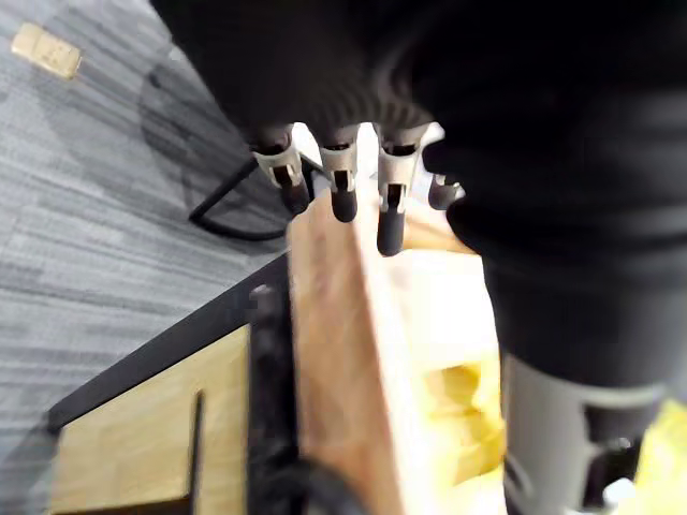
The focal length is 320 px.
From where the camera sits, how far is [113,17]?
3.308 feet

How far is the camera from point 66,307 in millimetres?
745

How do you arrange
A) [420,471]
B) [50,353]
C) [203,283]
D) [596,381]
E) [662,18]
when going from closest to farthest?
[662,18] < [596,381] < [420,471] < [50,353] < [203,283]

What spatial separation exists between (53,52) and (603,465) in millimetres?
1355

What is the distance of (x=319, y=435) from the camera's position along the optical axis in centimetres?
18.3

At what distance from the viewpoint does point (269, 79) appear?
0.220ft

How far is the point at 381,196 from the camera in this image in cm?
14.3

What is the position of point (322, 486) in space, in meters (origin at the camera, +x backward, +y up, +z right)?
(-0.172, -0.116, -0.016)

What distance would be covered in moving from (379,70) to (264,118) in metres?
0.03

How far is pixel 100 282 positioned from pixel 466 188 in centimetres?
97.8

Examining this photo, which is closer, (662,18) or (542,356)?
(662,18)

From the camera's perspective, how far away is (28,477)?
0.63m

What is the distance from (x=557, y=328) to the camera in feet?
0.21

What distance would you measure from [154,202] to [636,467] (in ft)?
3.57

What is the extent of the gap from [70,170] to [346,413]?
102.7 cm

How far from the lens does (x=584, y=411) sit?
2.62 inches

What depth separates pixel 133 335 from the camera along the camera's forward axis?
0.81m

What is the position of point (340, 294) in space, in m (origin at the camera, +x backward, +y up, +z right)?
(-0.186, -0.016, -0.007)

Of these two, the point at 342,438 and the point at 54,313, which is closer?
the point at 342,438

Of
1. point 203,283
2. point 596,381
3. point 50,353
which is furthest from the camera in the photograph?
point 203,283

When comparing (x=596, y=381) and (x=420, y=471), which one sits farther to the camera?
(x=420, y=471)

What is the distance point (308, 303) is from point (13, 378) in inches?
32.88

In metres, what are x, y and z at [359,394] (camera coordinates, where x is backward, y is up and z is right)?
(-0.167, -0.065, 0.003)
